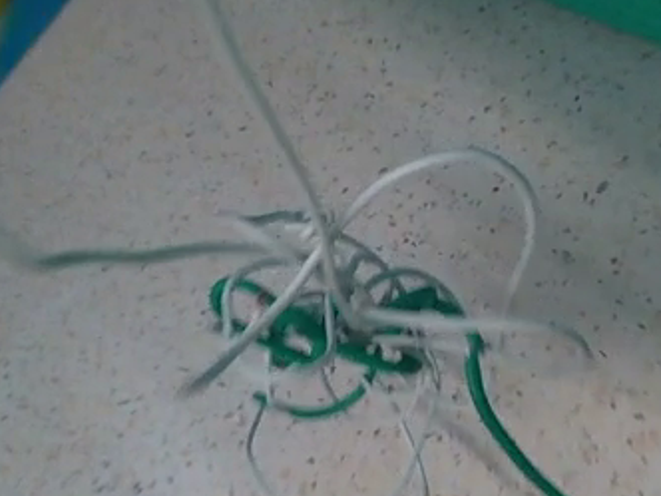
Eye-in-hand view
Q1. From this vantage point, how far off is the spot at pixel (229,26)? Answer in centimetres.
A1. approximately 43.2 cm

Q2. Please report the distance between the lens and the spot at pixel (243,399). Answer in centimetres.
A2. approximately 31.7 cm

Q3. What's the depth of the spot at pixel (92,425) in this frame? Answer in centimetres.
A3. approximately 35.8 cm

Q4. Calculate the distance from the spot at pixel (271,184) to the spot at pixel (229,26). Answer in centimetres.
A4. approximately 11.3 cm

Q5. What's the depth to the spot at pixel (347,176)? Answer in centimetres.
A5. approximately 33.9 cm

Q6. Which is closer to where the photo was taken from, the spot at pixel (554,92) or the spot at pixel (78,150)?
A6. the spot at pixel (554,92)

